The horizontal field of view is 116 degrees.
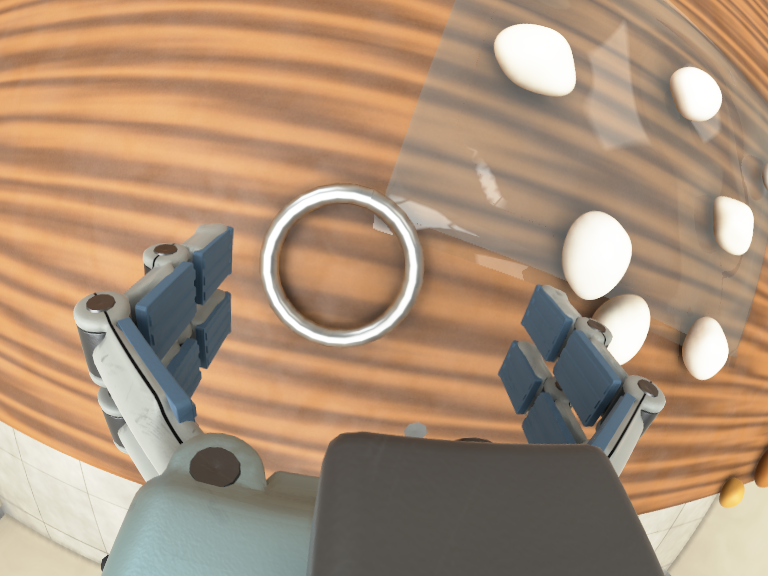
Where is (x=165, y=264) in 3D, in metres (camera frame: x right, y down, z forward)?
(-0.063, -0.007, 0.097)

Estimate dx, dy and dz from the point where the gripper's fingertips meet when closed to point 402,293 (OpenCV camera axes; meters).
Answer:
(0.014, -0.004, 0.106)

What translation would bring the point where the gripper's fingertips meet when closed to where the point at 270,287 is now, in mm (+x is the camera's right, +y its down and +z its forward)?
(-74, -8, 97)

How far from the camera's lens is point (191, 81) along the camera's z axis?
0.746 ft

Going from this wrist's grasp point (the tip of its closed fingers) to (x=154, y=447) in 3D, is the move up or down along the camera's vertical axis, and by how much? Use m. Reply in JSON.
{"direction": "down", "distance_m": 0.019}

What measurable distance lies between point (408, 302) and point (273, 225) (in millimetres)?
104

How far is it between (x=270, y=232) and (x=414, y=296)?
0.10m

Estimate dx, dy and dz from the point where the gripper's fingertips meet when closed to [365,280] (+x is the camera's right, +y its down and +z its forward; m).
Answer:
(-0.011, -0.013, 0.115)

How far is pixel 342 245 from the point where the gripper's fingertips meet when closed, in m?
0.12

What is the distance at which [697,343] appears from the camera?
270 mm

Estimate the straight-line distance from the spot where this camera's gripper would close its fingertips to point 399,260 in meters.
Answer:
0.12

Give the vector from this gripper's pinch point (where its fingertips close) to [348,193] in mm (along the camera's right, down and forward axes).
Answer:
(-21, -69, 89)

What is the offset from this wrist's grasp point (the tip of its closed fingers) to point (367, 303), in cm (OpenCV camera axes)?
(-1.0, 0.3, 11.9)

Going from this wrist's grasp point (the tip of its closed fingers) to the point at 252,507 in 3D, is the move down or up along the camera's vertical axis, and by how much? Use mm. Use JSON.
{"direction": "down", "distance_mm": 21}

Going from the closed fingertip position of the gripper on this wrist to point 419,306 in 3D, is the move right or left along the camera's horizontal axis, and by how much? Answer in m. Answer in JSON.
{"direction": "right", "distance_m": 0.027}

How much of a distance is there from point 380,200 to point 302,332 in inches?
4.06

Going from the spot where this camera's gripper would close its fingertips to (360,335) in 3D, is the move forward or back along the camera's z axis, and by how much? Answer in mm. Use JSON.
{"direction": "forward", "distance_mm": 108}

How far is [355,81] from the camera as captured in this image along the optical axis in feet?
0.78

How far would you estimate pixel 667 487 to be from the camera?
0.34 metres

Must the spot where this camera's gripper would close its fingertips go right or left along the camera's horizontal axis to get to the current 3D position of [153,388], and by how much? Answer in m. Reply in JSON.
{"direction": "left", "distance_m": 0.040}
